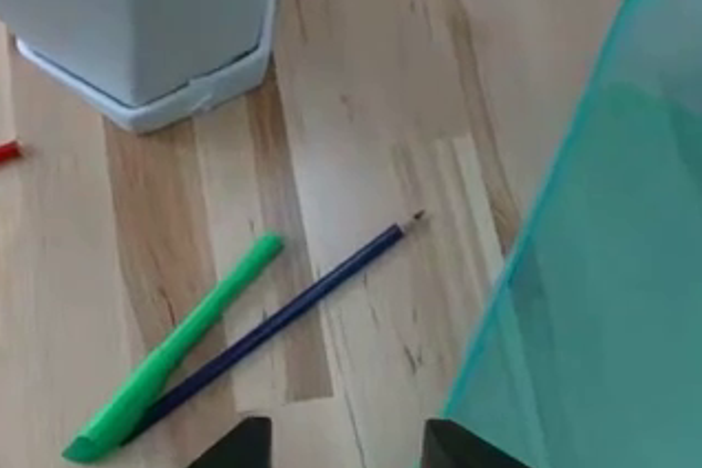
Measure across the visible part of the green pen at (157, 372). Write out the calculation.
Real size: about 13.3 cm
Edges: (80, 460), (277, 237)
Apparent size = sqrt((277 - 80)^2 + (460 - 237)^2) = 298 px
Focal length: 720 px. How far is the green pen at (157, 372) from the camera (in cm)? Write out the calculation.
Depth = focal length * real size / apparent size = 720 * 13.3 / 298 = 32.1 cm
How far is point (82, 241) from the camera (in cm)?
33.8
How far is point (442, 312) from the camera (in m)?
0.326
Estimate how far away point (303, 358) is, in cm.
32.4
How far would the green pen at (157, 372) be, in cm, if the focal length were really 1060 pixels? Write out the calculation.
Depth = focal length * real size / apparent size = 1060 * 13.3 / 298 = 47.3 cm
